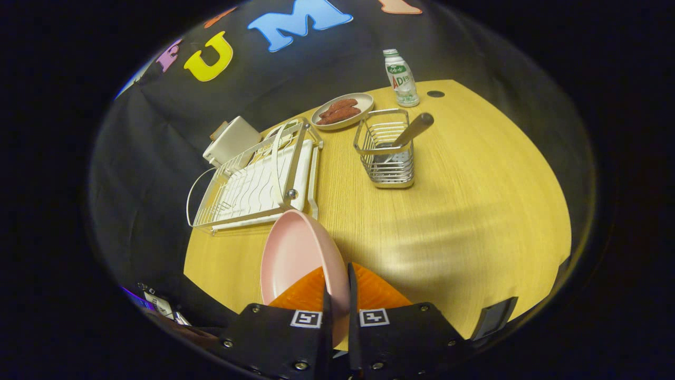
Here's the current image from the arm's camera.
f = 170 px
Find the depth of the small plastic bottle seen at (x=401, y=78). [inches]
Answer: 11.6 inches.
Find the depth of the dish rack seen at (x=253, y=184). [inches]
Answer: 17.1 inches.
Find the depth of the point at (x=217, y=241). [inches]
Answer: 15.4 inches.
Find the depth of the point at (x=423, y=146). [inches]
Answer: 11.1 inches.
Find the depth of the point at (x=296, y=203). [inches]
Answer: 11.8 inches.
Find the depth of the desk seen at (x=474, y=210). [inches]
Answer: 7.1 inches.
